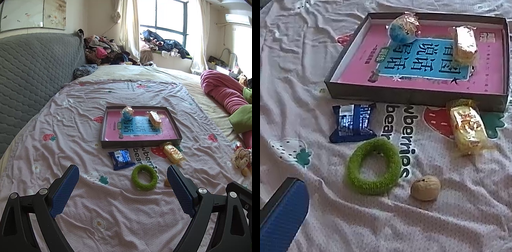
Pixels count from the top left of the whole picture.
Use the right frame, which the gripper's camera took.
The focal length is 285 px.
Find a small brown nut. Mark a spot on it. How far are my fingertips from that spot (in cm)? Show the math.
Where the fingertips would meet: at (430, 175), depth ≈ 12.9 cm
Small brown nut: at (425, 188), depth ≈ 31.5 cm
Ahead = object depth - fingertip depth = 31.5 - 12.9 = 18.6 cm
Right of the fingertips ≈ -0.4 cm
Down from the fingertips ≈ 6.8 cm
Total distance = sqrt(ahead^2 + right^2 + down^2) = sqrt(18.6^2 + (-0.4)^2 + 6.8^2) = 19.8 cm
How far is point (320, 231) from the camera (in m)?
0.30
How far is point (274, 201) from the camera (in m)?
0.09
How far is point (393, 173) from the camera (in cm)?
33.8
